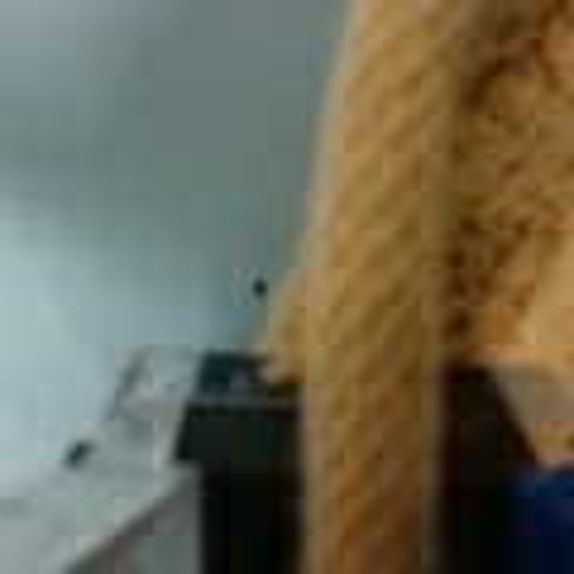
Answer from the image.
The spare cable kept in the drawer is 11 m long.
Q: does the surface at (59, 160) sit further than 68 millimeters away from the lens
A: yes
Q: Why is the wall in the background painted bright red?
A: The wall isn't bright red; it's a pale greyish blue.
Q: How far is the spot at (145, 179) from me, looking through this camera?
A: roughly 115 millimeters
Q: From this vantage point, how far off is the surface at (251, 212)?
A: roughly 119 millimeters
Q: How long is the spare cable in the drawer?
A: 11 m
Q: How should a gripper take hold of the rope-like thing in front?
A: Pinch it firmly from both sides
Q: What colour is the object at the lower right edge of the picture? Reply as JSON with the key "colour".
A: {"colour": "blue"}
